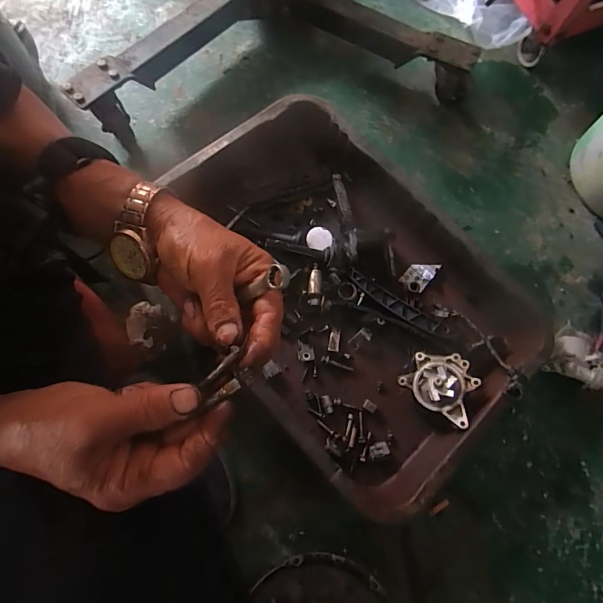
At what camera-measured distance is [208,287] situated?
0.243 m

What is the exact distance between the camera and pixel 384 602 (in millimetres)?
544

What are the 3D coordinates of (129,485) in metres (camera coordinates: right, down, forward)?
(-0.093, 0.100, 0.208)

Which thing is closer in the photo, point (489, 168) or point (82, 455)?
point (82, 455)

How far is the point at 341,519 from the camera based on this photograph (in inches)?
23.78

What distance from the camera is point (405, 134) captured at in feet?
2.617

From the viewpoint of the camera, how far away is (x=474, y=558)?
593 millimetres

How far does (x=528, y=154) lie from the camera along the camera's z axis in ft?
2.640

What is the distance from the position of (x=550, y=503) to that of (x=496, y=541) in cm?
11.0

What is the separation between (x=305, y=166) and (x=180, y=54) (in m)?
0.330

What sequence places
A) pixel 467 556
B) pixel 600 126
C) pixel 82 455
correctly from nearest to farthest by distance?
1. pixel 82 455
2. pixel 467 556
3. pixel 600 126

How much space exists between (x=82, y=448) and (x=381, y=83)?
874 millimetres

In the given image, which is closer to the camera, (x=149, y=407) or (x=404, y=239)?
(x=149, y=407)

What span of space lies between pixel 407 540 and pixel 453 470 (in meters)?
0.156

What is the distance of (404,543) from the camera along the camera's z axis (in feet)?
2.005

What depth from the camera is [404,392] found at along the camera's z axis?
26.01 inches

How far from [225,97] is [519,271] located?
692 mm

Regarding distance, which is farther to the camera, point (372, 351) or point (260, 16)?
point (260, 16)

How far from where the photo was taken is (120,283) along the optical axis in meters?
0.687

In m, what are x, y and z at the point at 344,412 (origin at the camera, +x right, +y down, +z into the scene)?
(0.071, 0.183, 0.634)

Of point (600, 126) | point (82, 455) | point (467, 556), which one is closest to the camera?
point (82, 455)

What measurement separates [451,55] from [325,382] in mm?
655

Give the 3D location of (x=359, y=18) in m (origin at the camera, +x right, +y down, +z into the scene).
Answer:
(0.116, -0.563, 0.763)
